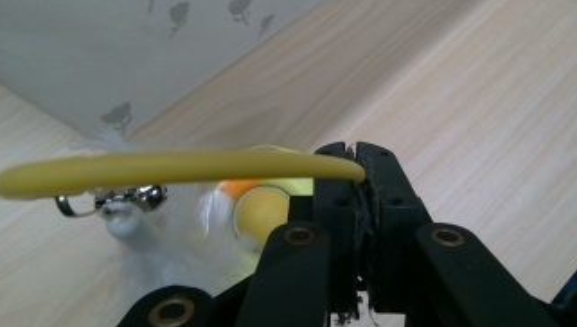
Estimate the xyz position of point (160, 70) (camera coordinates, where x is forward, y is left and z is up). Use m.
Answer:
(0.230, 0.073, 0.054)

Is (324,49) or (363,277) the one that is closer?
(363,277)

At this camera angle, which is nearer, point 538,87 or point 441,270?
point 441,270

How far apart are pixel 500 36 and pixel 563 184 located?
13.3cm

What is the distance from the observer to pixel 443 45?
313 mm

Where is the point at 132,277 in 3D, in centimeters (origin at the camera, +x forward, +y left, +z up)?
(26.1, 10.1, -7.4)

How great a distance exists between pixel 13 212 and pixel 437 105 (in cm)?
30.8

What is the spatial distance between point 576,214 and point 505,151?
0.073 m

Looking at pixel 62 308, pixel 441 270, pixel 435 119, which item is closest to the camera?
pixel 441 270

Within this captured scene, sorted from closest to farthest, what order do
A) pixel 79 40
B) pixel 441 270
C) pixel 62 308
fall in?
1. pixel 441 270
2. pixel 79 40
3. pixel 62 308

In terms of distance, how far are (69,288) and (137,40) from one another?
0.166 meters

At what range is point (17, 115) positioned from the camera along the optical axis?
10.94 inches

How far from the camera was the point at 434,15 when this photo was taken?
318 millimetres

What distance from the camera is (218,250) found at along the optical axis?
0.863 ft

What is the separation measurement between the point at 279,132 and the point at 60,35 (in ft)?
0.511

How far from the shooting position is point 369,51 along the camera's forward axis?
1.006ft

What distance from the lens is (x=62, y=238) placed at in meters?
0.263

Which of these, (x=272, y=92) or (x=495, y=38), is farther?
(x=495, y=38)

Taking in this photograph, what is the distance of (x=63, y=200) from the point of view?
0.876 ft

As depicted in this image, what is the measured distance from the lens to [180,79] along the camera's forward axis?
25.4cm

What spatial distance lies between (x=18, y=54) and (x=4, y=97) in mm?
150

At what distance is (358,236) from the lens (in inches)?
3.38

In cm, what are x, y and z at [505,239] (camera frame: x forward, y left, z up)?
(28.2, -16.4, -5.7)
